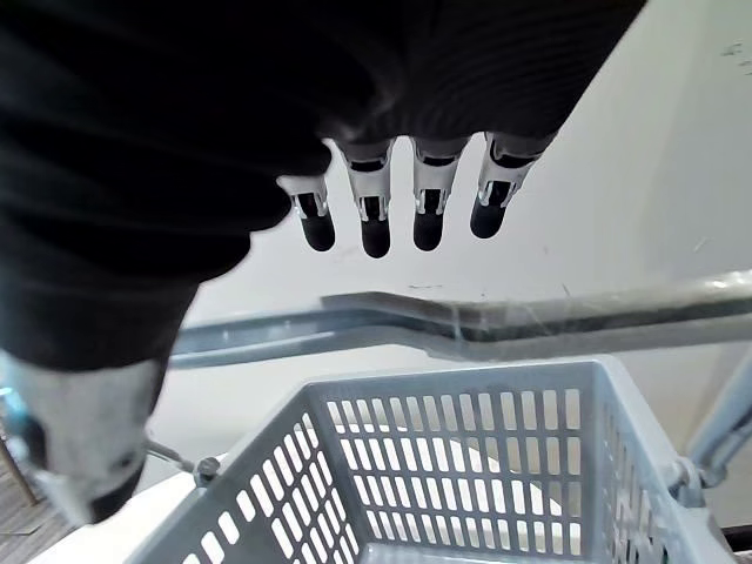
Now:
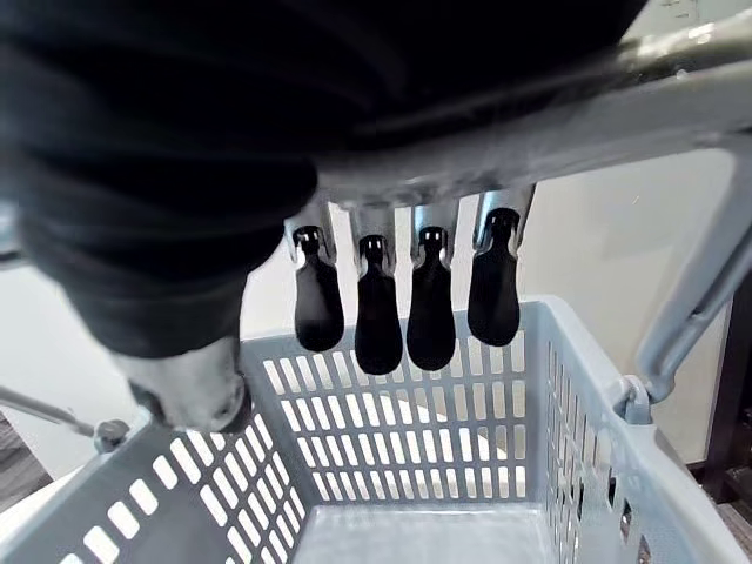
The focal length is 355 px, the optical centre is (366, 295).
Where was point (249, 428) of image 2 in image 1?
[311, 465]
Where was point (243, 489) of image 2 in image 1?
[307, 523]
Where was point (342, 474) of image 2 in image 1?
[395, 514]
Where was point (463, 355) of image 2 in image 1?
[517, 409]
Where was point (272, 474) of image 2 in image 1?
[330, 509]
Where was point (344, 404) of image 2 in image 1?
[399, 447]
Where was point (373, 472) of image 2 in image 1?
[424, 516]
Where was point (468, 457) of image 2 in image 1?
[520, 510]
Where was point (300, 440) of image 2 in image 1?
[356, 478]
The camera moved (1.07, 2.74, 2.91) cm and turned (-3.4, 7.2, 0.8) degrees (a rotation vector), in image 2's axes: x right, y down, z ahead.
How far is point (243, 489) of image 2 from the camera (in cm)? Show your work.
Same point in image 1: (307, 523)
Lens distortion: small
Without the rotation = (307, 523) rotated by (3.4, -7.2, -0.8) degrees = (266, 501)
Shift in x = 266 − 243 = 23 px
Pixels from centre = 266 − 366 = -100 px
Depth = (focal length × move right − pixels from centre × move ahead) / shift = (355 × 1.07 − (-100) × 2.91) / 23 = (379.85 − (-291)) / 23 = 670.85 / 23 = 29.2 cm
